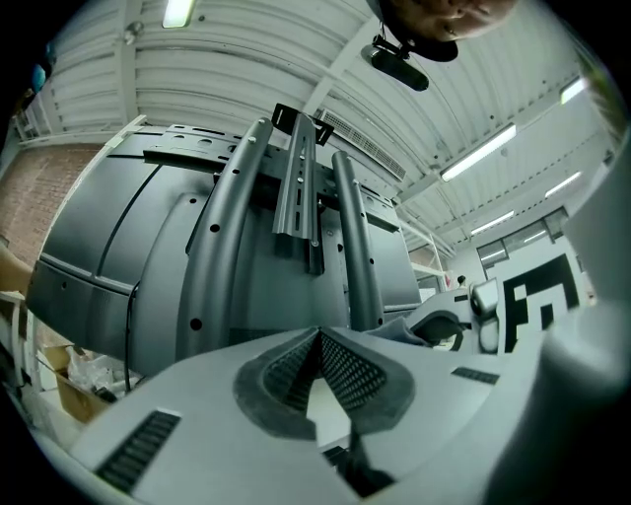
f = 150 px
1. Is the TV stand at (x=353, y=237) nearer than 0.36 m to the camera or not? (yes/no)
yes
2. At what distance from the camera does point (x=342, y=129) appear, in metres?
1.174 m
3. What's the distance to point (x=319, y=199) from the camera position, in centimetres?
31.7 cm
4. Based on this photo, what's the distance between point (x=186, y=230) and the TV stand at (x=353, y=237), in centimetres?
27.8 cm
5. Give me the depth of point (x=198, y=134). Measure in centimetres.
22.0 cm
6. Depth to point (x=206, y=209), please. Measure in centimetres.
14.3 cm
